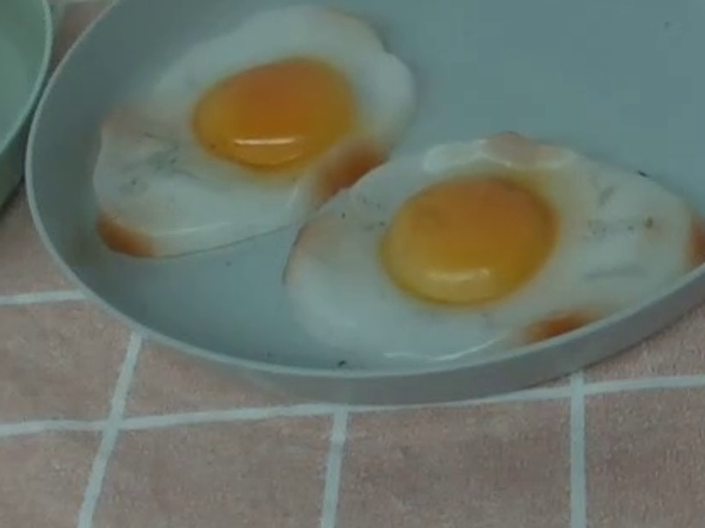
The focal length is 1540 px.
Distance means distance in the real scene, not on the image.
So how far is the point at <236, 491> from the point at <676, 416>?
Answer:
3.5 in
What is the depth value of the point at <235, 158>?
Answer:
14.6 in
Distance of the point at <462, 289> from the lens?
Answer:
12.7 in
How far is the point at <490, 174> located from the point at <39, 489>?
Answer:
4.6 in
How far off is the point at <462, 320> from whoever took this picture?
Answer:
12.5 in
